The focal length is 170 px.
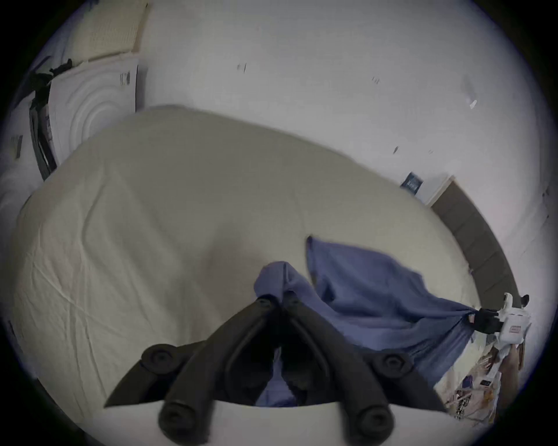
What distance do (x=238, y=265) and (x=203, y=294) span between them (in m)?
0.068

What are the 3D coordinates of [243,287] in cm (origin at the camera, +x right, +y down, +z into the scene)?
(-5.1, 9.0, 21.6)

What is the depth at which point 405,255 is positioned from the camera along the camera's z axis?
40.1 cm

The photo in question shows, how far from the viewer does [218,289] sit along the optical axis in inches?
7.99

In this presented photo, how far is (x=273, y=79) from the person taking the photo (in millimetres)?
603

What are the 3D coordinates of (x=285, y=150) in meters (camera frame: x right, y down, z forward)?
(0.022, -0.272, 0.576)

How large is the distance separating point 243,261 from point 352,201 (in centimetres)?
39.0

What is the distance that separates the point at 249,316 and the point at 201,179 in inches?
12.68

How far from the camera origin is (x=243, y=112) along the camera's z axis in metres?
0.735

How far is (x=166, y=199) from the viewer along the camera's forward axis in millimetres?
260

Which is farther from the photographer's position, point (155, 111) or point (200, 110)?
point (200, 110)

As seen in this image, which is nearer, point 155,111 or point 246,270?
point 246,270

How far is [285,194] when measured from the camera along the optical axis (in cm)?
38.2

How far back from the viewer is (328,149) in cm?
81.8

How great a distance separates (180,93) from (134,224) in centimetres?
90.4

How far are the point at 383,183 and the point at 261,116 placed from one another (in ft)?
2.480

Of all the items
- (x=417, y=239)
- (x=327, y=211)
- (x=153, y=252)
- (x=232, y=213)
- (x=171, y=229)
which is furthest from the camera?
(x=417, y=239)

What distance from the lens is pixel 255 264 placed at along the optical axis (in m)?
0.245

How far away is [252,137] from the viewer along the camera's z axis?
0.573 metres

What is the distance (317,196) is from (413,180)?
103.2 cm

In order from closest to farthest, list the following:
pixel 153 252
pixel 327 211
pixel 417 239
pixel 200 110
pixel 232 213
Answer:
pixel 153 252 → pixel 232 213 → pixel 327 211 → pixel 417 239 → pixel 200 110

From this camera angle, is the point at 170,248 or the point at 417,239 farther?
the point at 417,239

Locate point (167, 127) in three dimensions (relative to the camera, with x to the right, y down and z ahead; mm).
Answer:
(-412, -356, 448)
